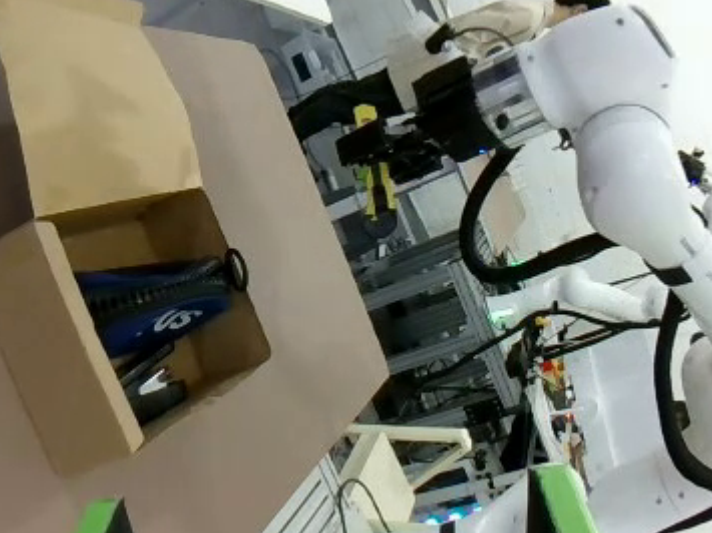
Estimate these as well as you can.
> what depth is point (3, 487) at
Looks like 46.4cm.
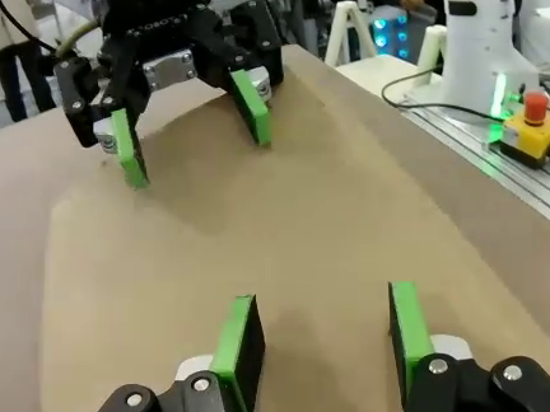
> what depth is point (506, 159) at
Looks like 64.5cm.
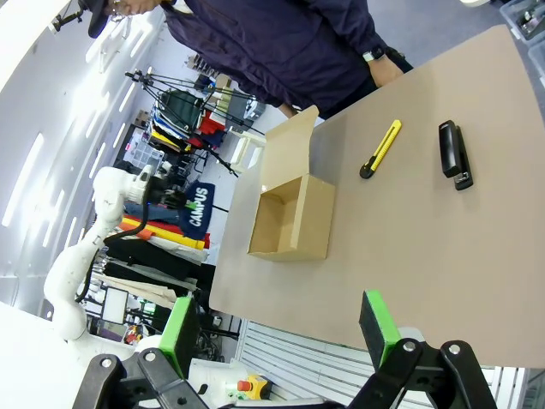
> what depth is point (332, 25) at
Looks like 68.9cm.
